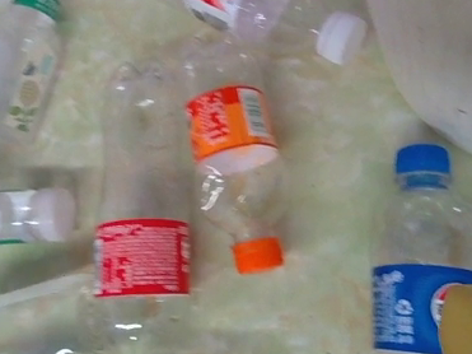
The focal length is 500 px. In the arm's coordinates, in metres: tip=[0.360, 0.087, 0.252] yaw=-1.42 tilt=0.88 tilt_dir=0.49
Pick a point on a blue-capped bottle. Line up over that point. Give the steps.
Blue-capped bottle: pixel (430, 242)
Spot straight below the gripper: (358, 314)
Gap right in the picture ≈ 0.047 m
Gap up in the picture ≈ 0.039 m
Picture right, in the arm's axes = (cos(yaw), sin(yaw)) = (cos(-1.42), sin(-1.42)) = (0.150, -0.989)
Picture up, in the arm's axes = (-sin(yaw), cos(yaw)) = (0.989, 0.150)
Move = gap right × picture right + gap up × picture up = 0.047 × (0.150, -0.989) + 0.039 × (0.989, 0.150) = (0.046, -0.041) m
Target = tip + move = (0.360, 0.087) + (0.046, -0.041) = (0.406, 0.046) m
Length of the move = √(0.046² + (-0.041)²) = 0.062 m
Already lined up (within 0.02 m)? 0.062 ≥ 0.02, so no
